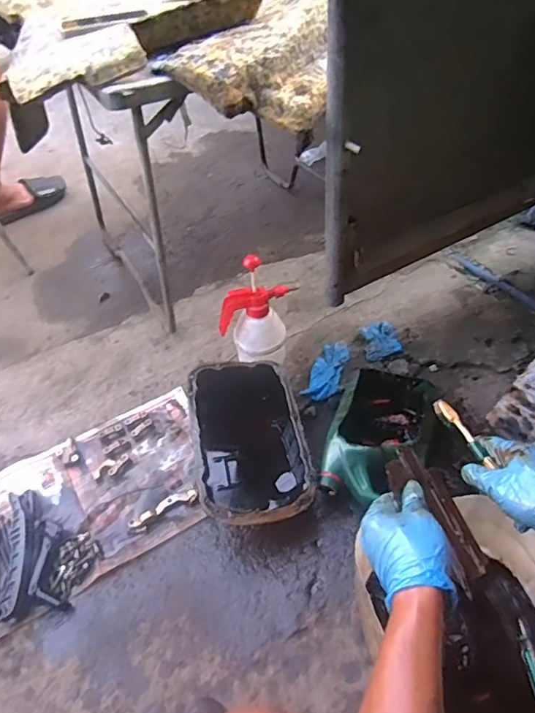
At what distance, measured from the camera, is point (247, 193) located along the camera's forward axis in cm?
171.9

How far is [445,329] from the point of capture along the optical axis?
4.237ft

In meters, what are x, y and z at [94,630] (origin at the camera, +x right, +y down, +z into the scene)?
(-0.289, 0.457, 0.890)

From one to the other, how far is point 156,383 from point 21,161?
1.12 metres

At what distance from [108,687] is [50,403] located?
0.59 m

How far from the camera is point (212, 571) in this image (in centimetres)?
93.2

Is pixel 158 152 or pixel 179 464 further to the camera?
pixel 158 152

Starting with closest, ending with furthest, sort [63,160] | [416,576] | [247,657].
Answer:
[416,576] < [247,657] < [63,160]

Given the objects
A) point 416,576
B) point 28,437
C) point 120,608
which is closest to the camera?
point 416,576

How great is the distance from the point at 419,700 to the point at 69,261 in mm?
1483

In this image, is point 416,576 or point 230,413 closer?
point 416,576

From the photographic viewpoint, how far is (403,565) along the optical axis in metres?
0.45

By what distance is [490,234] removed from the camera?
151.2 cm

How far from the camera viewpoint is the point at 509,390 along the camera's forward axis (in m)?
1.14

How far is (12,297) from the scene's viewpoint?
1455mm

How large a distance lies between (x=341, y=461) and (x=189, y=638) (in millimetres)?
383

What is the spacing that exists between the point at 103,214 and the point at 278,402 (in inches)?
35.37

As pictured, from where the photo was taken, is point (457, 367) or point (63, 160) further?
point (63, 160)

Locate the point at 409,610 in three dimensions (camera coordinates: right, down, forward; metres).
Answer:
(0.115, 0.204, 0.420)

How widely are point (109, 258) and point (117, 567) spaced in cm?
93.3

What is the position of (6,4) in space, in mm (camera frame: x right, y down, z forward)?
(-579, -785, 1124)

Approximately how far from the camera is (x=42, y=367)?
1251 mm

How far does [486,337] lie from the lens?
1.25 m
